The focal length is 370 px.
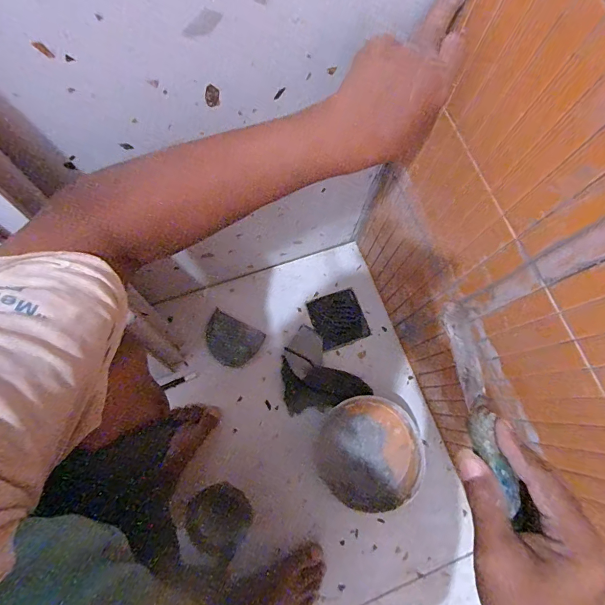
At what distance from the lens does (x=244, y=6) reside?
27.2 cm

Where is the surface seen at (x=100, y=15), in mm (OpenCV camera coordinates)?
(-134, -190, 246)

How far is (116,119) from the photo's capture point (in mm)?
326

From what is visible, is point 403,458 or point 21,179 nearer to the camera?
point 21,179

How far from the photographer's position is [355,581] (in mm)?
658

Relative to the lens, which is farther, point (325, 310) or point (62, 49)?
point (325, 310)

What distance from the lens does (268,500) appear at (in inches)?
26.75

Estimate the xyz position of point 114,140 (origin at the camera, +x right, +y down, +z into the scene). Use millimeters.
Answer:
(-175, -151, 345)

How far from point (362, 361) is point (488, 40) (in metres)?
0.57

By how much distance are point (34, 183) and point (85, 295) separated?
17.9 cm

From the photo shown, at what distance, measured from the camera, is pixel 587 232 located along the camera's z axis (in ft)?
0.93

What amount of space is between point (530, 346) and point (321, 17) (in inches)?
14.62

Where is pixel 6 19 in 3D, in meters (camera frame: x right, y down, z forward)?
(-0.185, -0.176, 0.230)

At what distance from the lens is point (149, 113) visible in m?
0.33

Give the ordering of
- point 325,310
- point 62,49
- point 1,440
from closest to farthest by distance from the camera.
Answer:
point 1,440, point 62,49, point 325,310

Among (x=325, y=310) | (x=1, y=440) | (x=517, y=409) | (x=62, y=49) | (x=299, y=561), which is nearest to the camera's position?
(x=1, y=440)

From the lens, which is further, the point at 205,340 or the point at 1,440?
the point at 205,340

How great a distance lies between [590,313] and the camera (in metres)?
0.30

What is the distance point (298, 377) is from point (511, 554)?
52.9 centimetres

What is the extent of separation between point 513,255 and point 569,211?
8.1 cm

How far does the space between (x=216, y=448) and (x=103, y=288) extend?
52.9cm

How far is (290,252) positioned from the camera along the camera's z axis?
0.78 m

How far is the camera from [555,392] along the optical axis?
380mm
